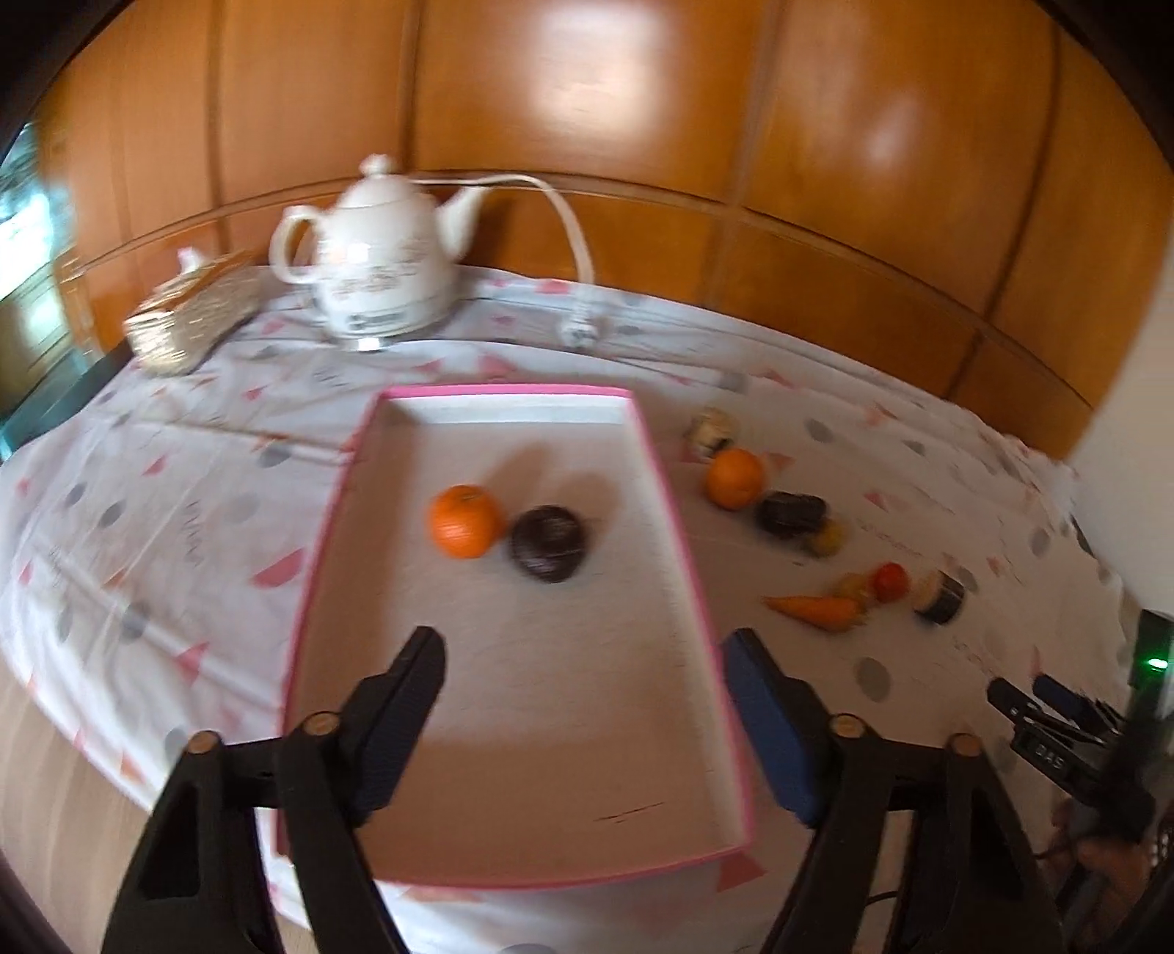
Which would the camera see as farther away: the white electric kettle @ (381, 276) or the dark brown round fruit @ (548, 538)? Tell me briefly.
Looks like the white electric kettle.
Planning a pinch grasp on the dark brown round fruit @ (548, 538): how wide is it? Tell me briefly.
Probably around 1.6 in.
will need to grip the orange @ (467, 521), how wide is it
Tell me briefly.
Somewhere near 1.5 in.
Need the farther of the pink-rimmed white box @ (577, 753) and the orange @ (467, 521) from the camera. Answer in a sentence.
The orange is more distant.
